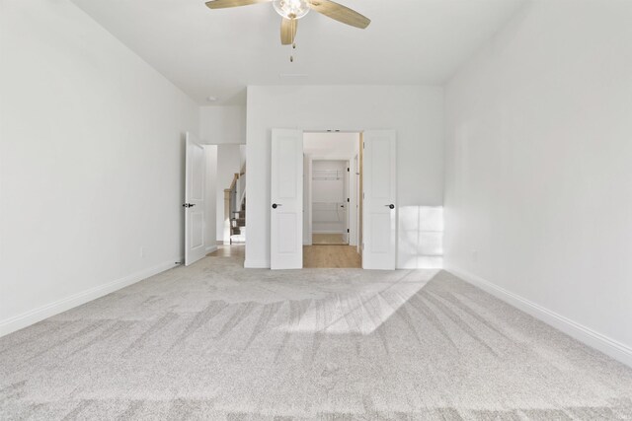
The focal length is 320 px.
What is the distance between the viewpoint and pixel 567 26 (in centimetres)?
235

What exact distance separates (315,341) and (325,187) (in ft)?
30.1

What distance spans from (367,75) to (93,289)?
160 inches

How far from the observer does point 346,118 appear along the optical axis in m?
4.88

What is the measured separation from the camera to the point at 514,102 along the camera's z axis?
2.97m

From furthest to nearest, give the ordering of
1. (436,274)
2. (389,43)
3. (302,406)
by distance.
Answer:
(436,274), (389,43), (302,406)

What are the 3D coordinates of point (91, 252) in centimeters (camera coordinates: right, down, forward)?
(-212, 40, 306)

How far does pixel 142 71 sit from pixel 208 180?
2782 mm

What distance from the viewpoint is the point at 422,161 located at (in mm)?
4832

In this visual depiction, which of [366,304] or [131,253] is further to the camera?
[131,253]

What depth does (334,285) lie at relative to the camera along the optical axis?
12.3 feet

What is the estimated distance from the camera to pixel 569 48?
7.62ft

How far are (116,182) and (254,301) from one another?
1.95 meters

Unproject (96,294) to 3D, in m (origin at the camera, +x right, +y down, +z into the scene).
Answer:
(-2.10, 0.80, 3.10)

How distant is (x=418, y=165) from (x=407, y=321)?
9.56 feet

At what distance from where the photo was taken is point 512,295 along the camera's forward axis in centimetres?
297

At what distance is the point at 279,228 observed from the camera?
478 centimetres

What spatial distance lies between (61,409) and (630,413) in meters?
2.41

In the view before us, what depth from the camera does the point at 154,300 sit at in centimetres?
305

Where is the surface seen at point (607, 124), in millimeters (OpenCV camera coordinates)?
(1794, -528, 1995)

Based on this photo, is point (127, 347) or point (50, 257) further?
point (50, 257)

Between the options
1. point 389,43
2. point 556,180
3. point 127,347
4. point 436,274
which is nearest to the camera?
point 127,347

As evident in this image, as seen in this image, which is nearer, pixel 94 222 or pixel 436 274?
pixel 94 222
